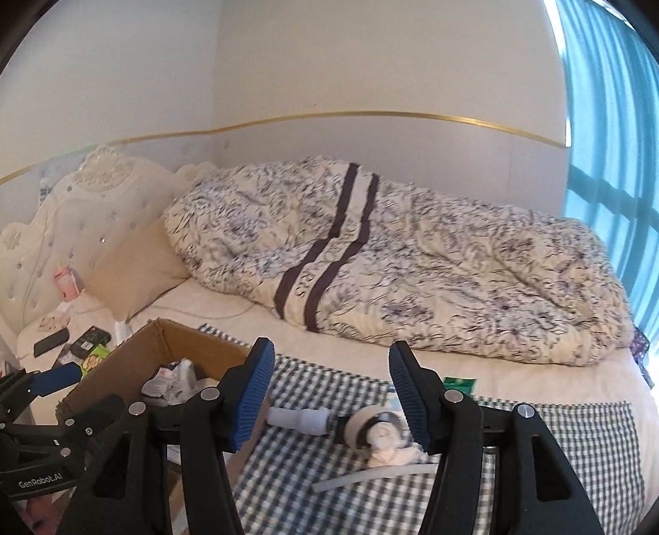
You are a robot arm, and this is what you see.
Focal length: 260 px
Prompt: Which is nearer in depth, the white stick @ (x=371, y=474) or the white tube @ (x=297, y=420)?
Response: white stick

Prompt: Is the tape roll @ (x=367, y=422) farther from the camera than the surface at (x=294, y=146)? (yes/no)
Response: no

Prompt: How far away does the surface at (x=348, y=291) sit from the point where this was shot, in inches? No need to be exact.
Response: 24

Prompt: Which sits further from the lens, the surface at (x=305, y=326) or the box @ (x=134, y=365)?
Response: surface at (x=305, y=326)

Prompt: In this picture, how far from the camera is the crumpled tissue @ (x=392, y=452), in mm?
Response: 279

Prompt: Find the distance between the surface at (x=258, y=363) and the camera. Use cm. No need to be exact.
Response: 10

